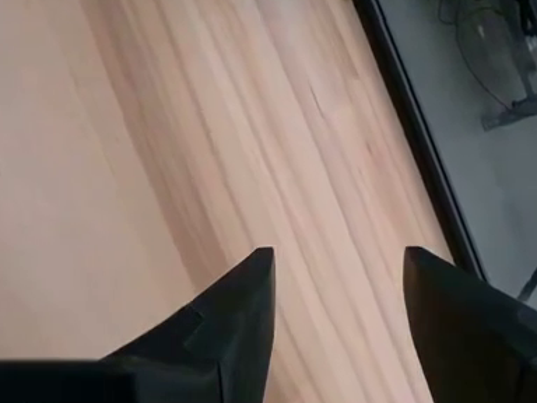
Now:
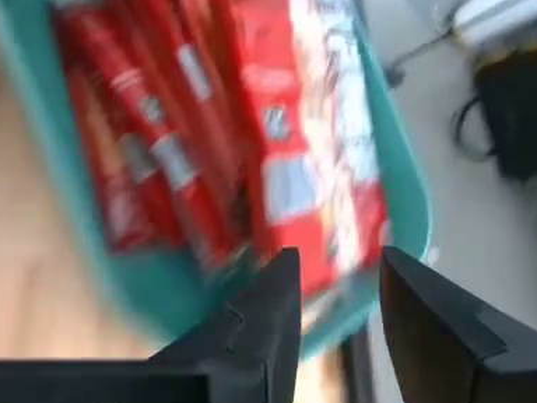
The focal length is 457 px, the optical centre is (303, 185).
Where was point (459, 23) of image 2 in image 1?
out of view
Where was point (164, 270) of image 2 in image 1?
out of view
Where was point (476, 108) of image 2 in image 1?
out of view
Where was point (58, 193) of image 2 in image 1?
out of view
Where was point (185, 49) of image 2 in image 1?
out of view
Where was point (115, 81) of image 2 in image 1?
out of view
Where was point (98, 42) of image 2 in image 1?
out of view
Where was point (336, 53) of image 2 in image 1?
out of view
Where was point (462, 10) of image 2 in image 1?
out of view
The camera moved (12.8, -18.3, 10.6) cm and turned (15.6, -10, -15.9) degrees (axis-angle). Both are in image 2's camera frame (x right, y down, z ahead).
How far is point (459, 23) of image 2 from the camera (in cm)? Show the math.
Match in image 1: out of view, so can't triangulate
Depth by eye ≈ 226.7 cm
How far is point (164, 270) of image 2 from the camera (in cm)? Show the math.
Match in image 1: out of view, so can't triangulate
Depth by eye ≈ 28.2 cm
